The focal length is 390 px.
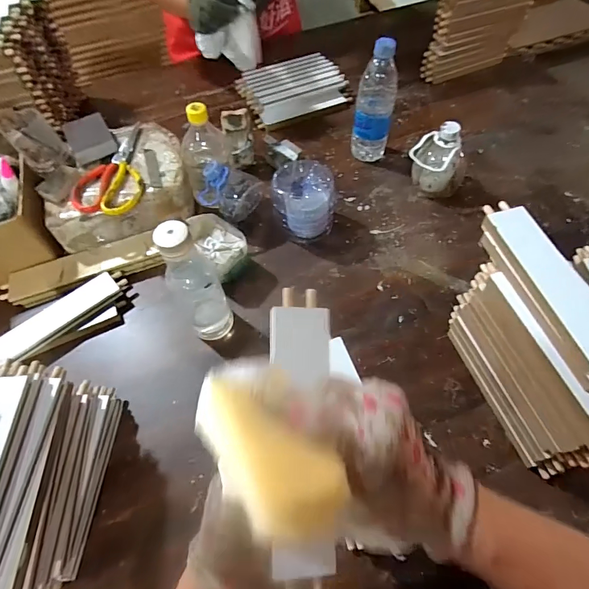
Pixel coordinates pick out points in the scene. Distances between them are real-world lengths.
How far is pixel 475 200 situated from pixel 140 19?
3.760 ft

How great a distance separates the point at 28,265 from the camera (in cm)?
63.4

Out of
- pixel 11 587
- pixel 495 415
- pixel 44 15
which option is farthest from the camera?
pixel 44 15

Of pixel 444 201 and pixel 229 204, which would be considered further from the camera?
pixel 444 201

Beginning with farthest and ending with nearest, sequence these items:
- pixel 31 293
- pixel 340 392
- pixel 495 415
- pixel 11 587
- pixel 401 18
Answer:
pixel 401 18, pixel 31 293, pixel 495 415, pixel 11 587, pixel 340 392

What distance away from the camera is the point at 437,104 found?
0.849 meters

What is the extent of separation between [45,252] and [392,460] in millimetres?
634

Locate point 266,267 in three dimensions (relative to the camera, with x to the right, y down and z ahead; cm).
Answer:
(-4.5, -4.5, 64.1)

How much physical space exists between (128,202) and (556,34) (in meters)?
2.644

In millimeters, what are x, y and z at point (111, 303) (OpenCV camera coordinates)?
(-287, 14, 610)

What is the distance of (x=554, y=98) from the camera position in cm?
84.8

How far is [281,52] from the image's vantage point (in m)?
1.091

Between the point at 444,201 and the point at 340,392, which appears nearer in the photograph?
the point at 340,392

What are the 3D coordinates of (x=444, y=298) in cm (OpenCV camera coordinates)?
(23.2, 0.6, 59.9)

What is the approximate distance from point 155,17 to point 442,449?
1.412 meters

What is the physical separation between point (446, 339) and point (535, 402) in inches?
6.01

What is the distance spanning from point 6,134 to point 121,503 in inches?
21.67

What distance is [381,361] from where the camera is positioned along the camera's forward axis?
55.1 centimetres

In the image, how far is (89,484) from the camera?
45.6cm

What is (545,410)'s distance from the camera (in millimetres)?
415

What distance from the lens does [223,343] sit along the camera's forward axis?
0.584m

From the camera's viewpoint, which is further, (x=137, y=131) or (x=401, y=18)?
(x=401, y=18)

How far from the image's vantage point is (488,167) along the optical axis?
76.1 cm
